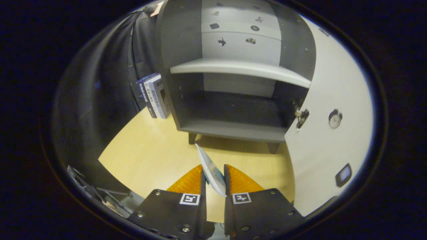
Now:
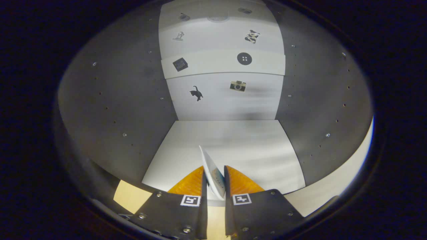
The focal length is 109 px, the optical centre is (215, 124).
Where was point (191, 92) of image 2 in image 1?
[218, 41]
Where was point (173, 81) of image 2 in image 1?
[207, 34]
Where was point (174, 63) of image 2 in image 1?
[210, 25]
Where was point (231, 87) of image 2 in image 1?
[246, 40]
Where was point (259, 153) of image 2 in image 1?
[267, 66]
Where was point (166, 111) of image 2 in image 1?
[198, 48]
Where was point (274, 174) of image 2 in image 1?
[281, 71]
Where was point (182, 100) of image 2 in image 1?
[210, 45]
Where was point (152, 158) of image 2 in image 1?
[184, 63]
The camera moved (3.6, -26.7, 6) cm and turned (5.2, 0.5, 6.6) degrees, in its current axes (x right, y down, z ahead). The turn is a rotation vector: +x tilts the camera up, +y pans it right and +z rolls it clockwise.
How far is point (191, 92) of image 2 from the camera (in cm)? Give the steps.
Same point in image 1: (218, 41)
Lens distortion: too large to triangulate
Depth by eye ≈ 31.3 cm
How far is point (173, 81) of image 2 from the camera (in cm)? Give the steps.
Same point in image 1: (207, 34)
Lens distortion: too large to triangulate
Depth by eye ≈ 29.4 cm
